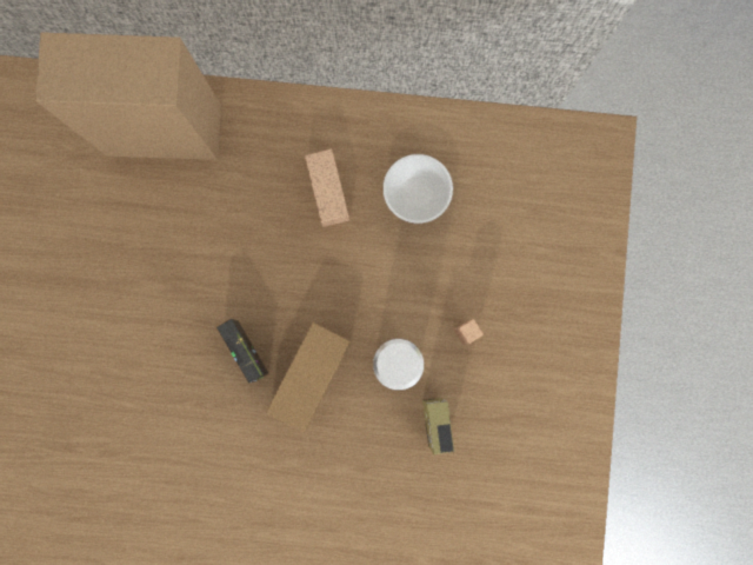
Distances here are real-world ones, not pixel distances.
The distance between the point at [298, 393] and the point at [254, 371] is 55mm.
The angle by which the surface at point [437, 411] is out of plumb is 90 degrees.
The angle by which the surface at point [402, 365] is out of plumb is 90 degrees.
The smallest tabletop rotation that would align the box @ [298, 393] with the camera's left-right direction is 63 degrees.
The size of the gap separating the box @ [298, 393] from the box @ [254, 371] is 22mm.
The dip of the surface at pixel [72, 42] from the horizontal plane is 0 degrees.
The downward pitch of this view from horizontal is 85 degrees.
